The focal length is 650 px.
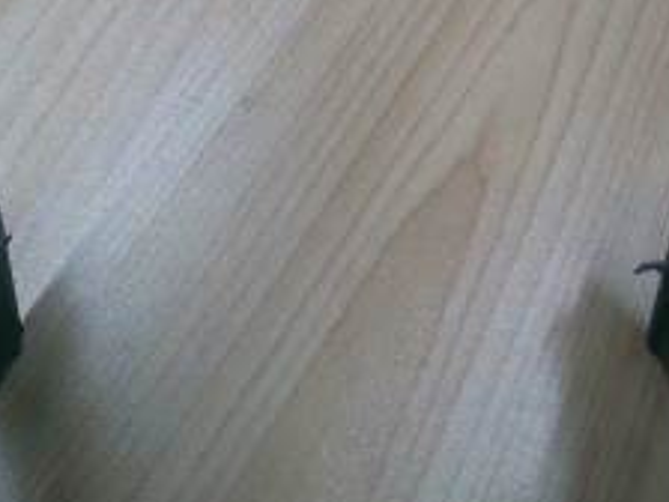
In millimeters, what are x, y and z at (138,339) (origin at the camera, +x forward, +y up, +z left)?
(95, -13, 29)

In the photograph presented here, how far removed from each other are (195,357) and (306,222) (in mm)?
27

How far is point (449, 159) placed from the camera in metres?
0.110

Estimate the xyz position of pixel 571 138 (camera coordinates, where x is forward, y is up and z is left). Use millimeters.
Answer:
(113, 19, -40)

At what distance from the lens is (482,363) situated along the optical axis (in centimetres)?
9.8

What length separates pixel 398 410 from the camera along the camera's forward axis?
0.311ft

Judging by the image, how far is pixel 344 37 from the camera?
0.386ft

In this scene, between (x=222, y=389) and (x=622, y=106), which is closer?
(x=222, y=389)

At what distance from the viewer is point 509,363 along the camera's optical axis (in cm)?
9.9

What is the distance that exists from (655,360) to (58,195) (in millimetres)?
96

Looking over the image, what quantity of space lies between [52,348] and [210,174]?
3.7 centimetres

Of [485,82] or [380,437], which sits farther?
[485,82]

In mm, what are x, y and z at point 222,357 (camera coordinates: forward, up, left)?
(95, -16, 17)

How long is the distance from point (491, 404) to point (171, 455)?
4.6 cm

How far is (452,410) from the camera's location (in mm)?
95

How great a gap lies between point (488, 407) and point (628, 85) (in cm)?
6.4

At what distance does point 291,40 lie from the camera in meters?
0.117

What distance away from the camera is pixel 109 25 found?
0.378ft

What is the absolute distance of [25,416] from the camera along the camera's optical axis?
0.296 ft
